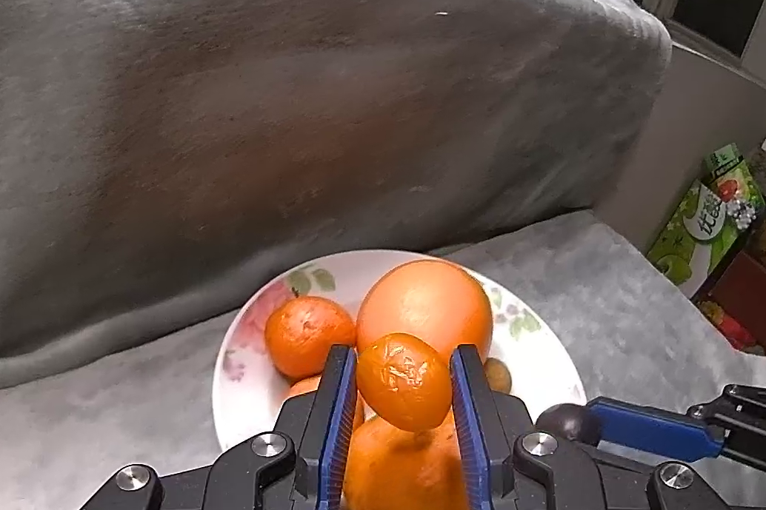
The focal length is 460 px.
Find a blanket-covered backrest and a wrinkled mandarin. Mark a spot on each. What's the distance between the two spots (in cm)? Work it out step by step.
Blanket-covered backrest: at (190, 82), depth ≈ 14.8 cm
Wrinkled mandarin: at (404, 389), depth ≈ 11.1 cm
Difference in the image plane ≈ 12.4 cm
Depth difference = 14.8 − 11.1 = 3.7 cm
Distance = √(difference in the image plane² + depth difference²) = √(12.4² + 3.7²) = 12.9 cm
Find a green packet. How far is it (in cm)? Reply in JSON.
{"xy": [709, 209], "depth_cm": 59.8}
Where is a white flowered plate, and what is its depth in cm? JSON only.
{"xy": [235, 379], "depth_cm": 18.1}
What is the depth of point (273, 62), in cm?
16.6
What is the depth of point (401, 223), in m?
0.28
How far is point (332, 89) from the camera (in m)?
0.19
